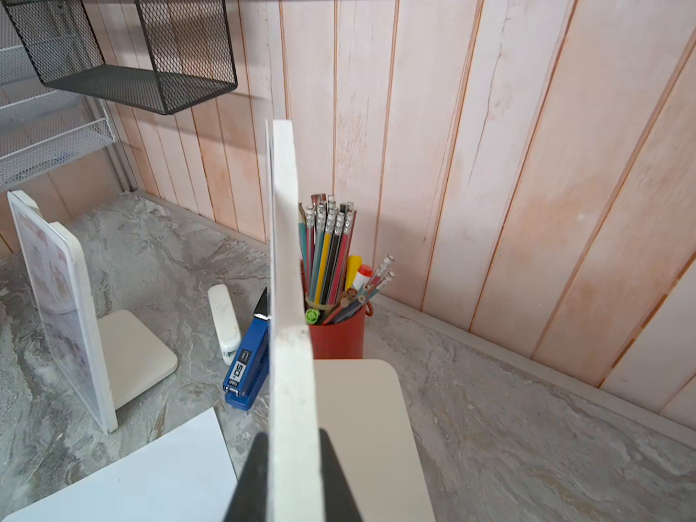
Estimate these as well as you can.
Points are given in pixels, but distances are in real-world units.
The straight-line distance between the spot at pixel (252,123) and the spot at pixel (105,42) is 0.33 meters.
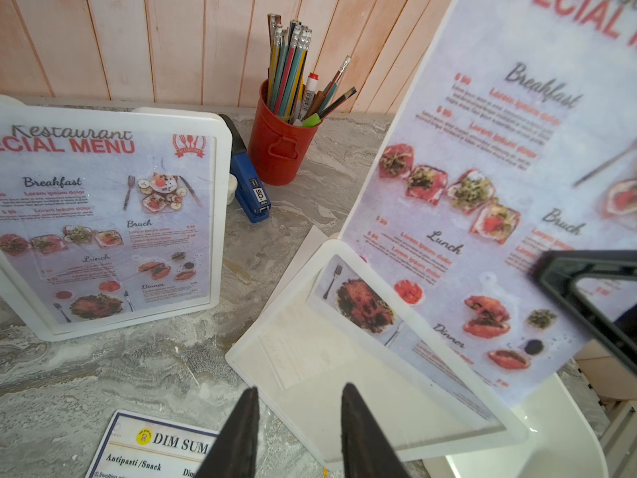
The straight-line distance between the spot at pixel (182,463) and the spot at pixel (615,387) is 0.76 meters.
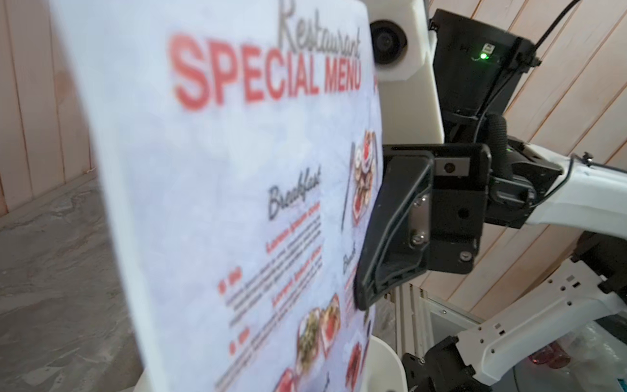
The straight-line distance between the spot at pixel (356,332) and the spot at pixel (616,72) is 0.71 meters.
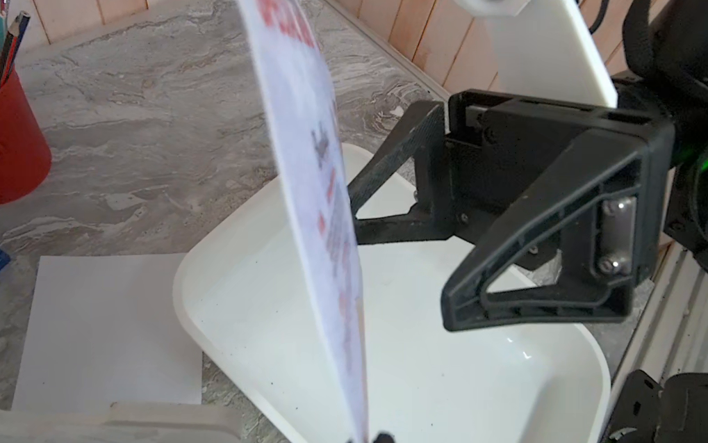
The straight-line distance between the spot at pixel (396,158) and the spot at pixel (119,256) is 0.35 meters.
